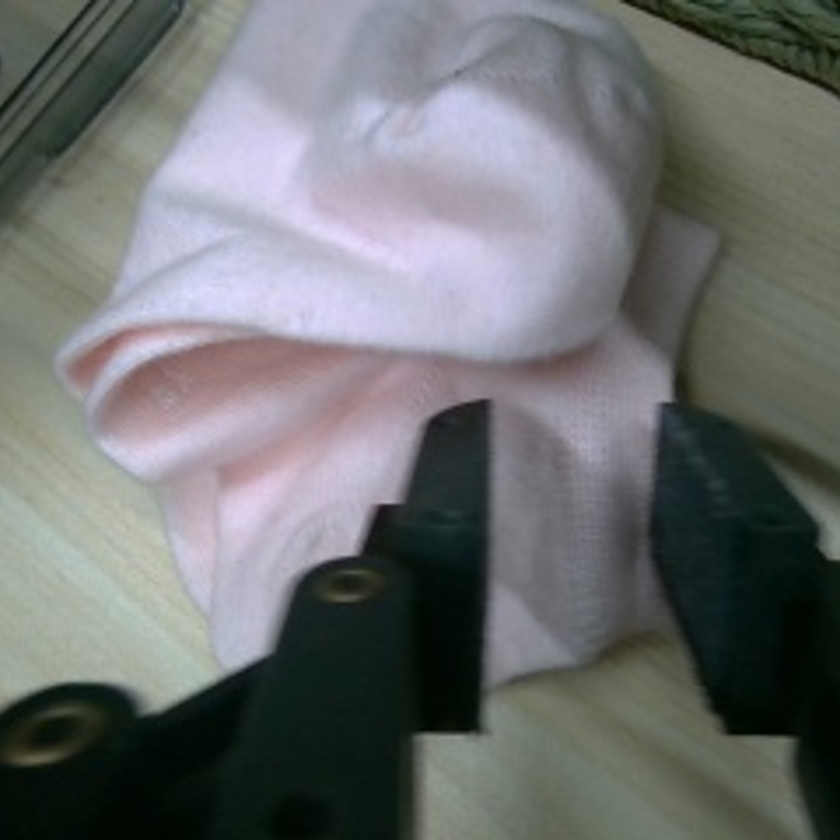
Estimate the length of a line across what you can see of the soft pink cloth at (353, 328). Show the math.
Physical size: about 8.4 cm
Endpoints: (98, 312), (675, 350)
Size in the image = sqrt((675 - 98)^2 + (350 - 312)^2) = 578 px
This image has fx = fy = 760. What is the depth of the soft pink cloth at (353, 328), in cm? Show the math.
Depth = focal length * physical size / size in the image = 760 * 8.4 / 578 = 11.0 cm
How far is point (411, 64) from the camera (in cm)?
11.0
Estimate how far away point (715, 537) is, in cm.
7.8
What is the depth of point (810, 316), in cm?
12.2
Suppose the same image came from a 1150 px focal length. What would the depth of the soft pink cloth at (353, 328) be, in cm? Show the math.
Depth = focal length * physical size / size in the image = 1150 * 8.4 / 578 = 16.7 cm
